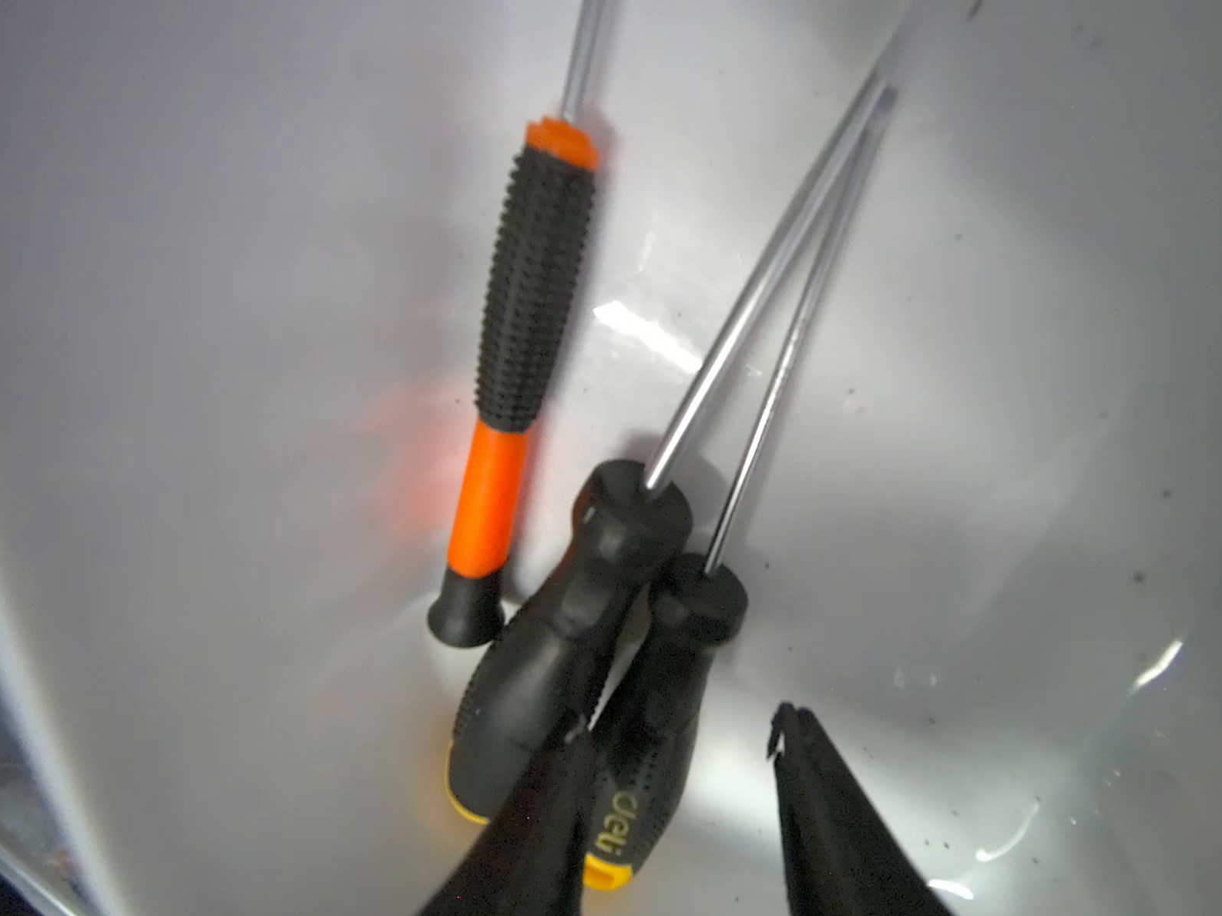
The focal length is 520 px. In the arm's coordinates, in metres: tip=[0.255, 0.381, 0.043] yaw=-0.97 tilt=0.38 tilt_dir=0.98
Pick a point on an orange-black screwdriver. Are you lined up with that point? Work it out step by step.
Orange-black screwdriver: at (532, 305)
Going straight down, the gripper lands at: (690, 707)
Offset right in the picture ≈ -0.026 m
Offset up in the picture ≈ 0.075 m
Picture right, in the arm's axes = (cos(yaw), sin(yaw)) = (cos(-0.97), sin(-0.97)) = (0.565, -0.825)
Picture up, in the arm's axes = (-sin(yaw), cos(yaw)) = (0.825, 0.565)
Move = offset right × picture right + offset up × picture up = -0.026 × (0.565, -0.825) + 0.075 × (0.825, 0.565) = (0.047, 0.064) m
Target = tip + move = (0.255, 0.381) + (0.047, 0.064) = (0.302, 0.445) m
Length of the move = √(0.047² + 0.064²) = 0.079 m
Lined up (within 0.02 m)? 0.079 ≥ 0.02, so no
